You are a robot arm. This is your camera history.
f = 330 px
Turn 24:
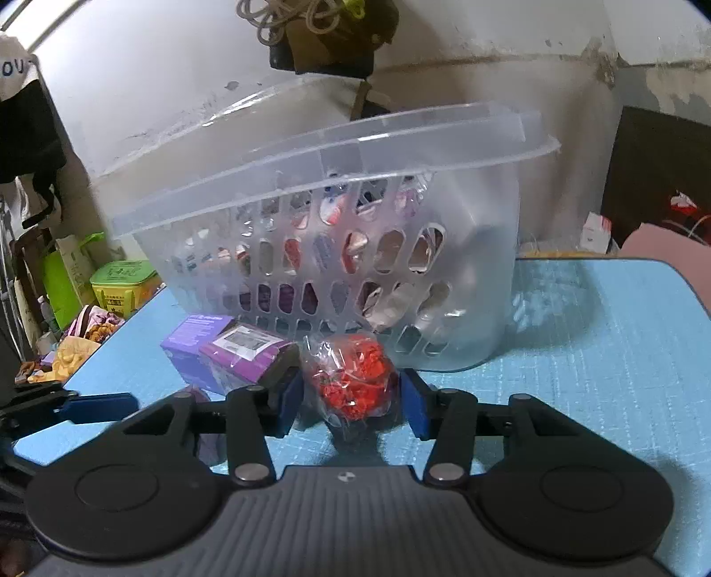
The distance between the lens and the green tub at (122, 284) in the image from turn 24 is 857 mm.
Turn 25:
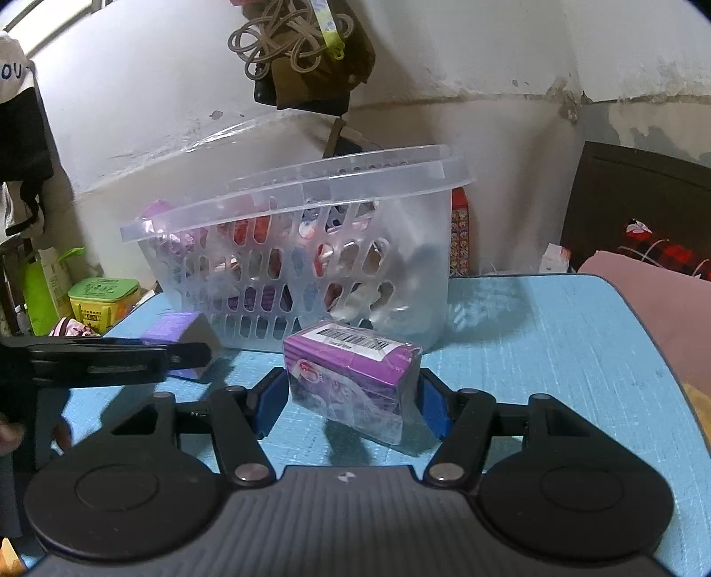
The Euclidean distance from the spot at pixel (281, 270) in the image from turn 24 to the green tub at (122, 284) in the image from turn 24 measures 972 mm.
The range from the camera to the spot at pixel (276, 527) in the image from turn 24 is 42 mm.
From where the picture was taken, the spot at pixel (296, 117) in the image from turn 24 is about 778 mm away.
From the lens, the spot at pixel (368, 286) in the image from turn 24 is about 156 mm away.
